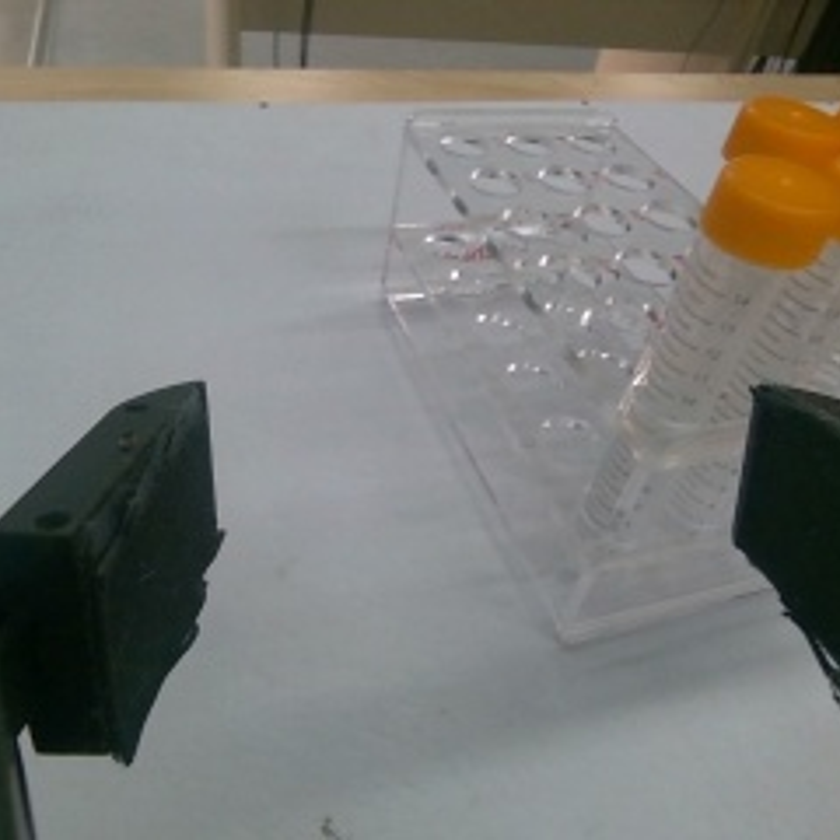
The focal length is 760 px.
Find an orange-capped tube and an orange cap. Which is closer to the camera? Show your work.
Orange-capped tube: pixel (782, 127), depth: about 14.8 cm
Orange cap: pixel (771, 208), depth: about 12.3 cm
Depths: 12.3 < 14.8
Answer: orange cap
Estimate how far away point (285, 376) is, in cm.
25.7
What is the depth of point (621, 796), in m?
0.172
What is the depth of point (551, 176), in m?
0.238
